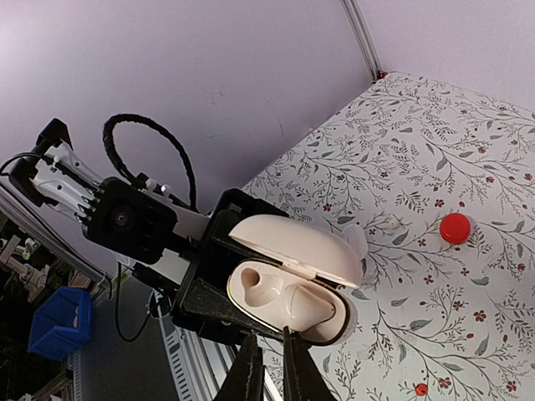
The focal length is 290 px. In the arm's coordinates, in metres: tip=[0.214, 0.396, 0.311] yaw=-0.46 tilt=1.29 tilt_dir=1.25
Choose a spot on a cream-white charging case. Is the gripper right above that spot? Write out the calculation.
Cream-white charging case: at (281, 294)
Where the gripper would land: (385, 395)
Offset right in the image ≈ 0.007 m (measured in the arm's xy plane; from this camera angle, the point appears left of the landing spot)
Offset up in the image ≈ 0.017 m
Image right, in the arm's axes = (cos(yaw), sin(yaw)) = (cos(-0.46), sin(-0.46)) = (0.896, -0.444)
Image up, in the arm's axes = (-sin(yaw), cos(yaw)) = (0.444, 0.896)
Move = offset right * image right + offset up * image up = 0.007 * (0.896, -0.444) + 0.017 * (0.444, 0.896) = (0.014, 0.012) m
Target = tip + move = (0.214, 0.396) + (0.014, 0.012) = (0.228, 0.408) m
Length of the move = sqrt(0.014^2 + 0.012^2) = 0.018 m
Lined up (within 0.02 m)? 0.018 < 0.02, so yes
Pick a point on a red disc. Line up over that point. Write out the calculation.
Red disc: at (456, 227)
Where the gripper would land: (385, 395)
Offset right in the image ≈ 0.161 m
Offset up in the image ≈ 0.193 m
Image right, in the arm's axes = (cos(yaw), sin(yaw)) = (cos(-0.46), sin(-0.46)) = (0.896, -0.444)
Image up, in the arm's axes = (-sin(yaw), cos(yaw)) = (0.444, 0.896)
Move = offset right * image right + offset up * image up = 0.161 * (0.896, -0.444) + 0.193 * (0.444, 0.896) = (0.230, 0.101) m
Target = tip + move = (0.214, 0.396) + (0.230, 0.101) = (0.444, 0.497) m
Length of the move = sqrt(0.230^2 + 0.101^2) = 0.251 m
Lined up to begin with (within 0.02 m)? 0.251 >= 0.02, so no
